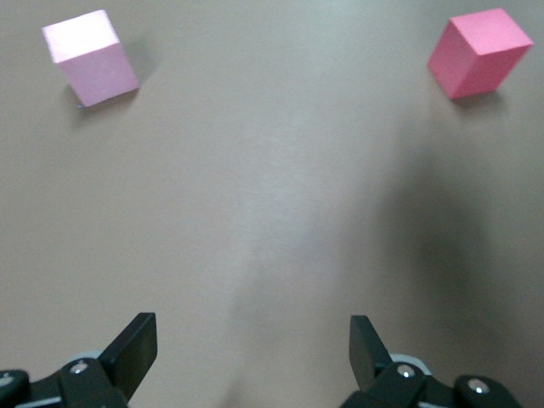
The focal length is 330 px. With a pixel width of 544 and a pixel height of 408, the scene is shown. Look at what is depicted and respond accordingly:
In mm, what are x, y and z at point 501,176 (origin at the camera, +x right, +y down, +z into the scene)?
(224, -31, 322)

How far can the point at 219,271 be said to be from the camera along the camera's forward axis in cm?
28.2

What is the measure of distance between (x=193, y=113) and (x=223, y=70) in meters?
0.07

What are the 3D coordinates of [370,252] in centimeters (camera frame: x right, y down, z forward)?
(8.4, 4.0, 28.9)

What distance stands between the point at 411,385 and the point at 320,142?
0.892 feet

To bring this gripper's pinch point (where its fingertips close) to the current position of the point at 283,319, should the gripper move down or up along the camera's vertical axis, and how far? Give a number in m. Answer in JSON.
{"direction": "down", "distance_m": 0.027}

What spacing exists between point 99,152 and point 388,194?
0.29m

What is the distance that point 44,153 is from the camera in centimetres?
33.7

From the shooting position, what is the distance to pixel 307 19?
0.43m

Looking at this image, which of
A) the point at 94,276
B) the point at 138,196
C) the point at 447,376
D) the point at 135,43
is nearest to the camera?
the point at 447,376

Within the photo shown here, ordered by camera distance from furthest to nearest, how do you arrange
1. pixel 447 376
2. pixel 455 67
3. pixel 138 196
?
pixel 455 67, pixel 138 196, pixel 447 376

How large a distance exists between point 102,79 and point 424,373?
386mm

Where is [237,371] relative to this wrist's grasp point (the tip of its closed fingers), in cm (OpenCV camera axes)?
(-1.8, 6.1, 8.4)

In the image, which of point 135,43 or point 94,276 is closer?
point 94,276

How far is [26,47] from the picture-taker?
408 millimetres

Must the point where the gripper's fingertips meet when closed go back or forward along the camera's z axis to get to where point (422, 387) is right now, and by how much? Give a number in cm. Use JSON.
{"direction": "back", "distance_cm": 6.6}

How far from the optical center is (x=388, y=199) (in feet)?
1.02

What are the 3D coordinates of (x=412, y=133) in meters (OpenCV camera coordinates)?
(0.145, -0.078, 0.346)

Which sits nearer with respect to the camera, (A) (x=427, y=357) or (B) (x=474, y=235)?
(A) (x=427, y=357)

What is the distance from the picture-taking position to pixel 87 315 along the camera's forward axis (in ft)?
0.87

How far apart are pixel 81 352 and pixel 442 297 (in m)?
0.29

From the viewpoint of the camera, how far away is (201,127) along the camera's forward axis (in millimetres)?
350

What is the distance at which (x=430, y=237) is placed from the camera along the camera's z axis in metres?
0.29

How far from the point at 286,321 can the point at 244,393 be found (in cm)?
6.0

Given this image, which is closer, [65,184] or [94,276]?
[94,276]

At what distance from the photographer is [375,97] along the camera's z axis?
1.208ft

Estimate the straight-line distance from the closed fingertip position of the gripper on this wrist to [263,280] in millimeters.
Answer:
114
